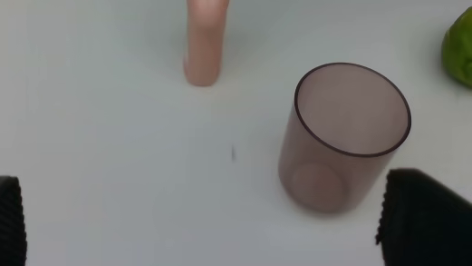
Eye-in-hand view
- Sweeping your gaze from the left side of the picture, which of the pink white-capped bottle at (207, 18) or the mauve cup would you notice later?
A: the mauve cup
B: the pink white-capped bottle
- A
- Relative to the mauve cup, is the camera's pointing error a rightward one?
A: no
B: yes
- A
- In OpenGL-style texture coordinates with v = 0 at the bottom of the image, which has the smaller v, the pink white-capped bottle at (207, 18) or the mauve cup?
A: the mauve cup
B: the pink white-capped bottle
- A
